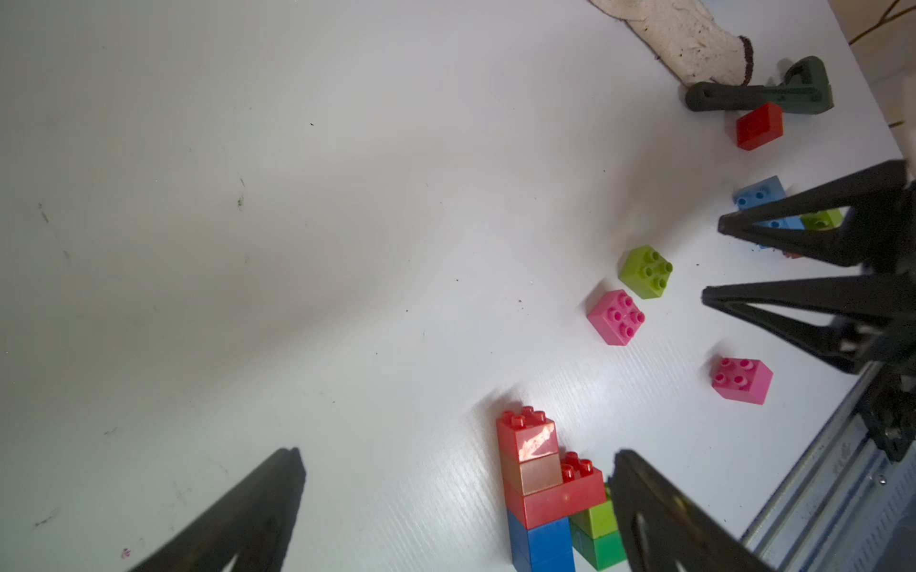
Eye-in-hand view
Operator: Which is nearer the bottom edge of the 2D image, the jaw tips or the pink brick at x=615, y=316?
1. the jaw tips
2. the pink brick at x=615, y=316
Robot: 1. the jaw tips
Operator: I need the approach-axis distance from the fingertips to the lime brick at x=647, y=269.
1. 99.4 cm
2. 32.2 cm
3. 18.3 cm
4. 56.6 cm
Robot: 3. 18.3 cm
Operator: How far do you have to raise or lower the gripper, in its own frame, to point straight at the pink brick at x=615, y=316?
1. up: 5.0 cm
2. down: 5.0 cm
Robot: 2. down: 5.0 cm
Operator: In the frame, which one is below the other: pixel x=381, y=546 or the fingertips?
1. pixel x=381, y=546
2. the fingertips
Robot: 1. pixel x=381, y=546
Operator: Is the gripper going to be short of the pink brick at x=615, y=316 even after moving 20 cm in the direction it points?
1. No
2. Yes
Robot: 1. No
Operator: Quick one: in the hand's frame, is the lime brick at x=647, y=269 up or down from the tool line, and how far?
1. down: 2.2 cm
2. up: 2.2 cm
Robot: 1. down: 2.2 cm
